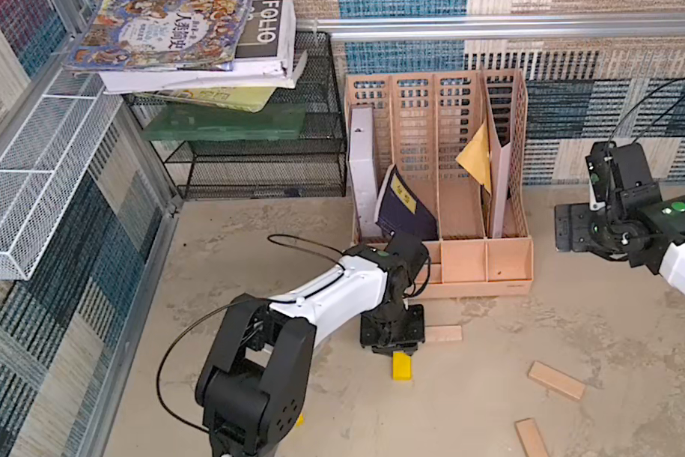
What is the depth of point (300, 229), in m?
1.172
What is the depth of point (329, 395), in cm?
93.8
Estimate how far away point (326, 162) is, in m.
1.028
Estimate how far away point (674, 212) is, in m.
0.592
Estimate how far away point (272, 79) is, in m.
0.824
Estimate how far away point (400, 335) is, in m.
0.876
